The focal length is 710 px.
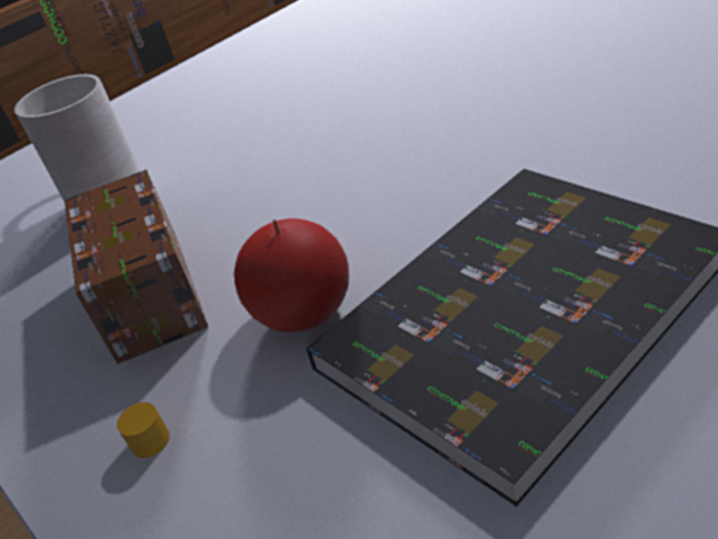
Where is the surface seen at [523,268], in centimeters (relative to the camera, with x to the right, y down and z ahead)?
(10.5, 0.0, 46.1)

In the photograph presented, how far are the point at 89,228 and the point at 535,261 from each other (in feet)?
1.027

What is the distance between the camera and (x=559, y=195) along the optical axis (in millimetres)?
512

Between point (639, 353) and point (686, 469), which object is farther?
point (639, 353)

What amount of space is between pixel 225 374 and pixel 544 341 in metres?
0.204

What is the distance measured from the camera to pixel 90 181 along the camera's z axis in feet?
2.012

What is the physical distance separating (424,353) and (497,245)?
0.347ft

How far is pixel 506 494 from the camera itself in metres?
0.362

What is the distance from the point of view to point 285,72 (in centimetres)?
82.8

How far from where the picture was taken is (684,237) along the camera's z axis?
0.455 meters

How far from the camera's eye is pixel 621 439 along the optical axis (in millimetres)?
377

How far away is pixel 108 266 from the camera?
1.533 feet

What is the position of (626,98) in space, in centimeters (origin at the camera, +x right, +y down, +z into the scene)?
(23.5, -15.0, 63.6)

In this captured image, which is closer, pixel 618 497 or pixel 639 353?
pixel 618 497

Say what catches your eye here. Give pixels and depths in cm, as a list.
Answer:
- book (520, 324): 42.4 cm
- box (130, 267): 46.1 cm
- mug (76, 134): 58.7 cm
- cylinder (143, 430): 41.3 cm

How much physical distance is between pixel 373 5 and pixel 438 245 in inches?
21.69

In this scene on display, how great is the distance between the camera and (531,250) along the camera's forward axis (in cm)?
47.3
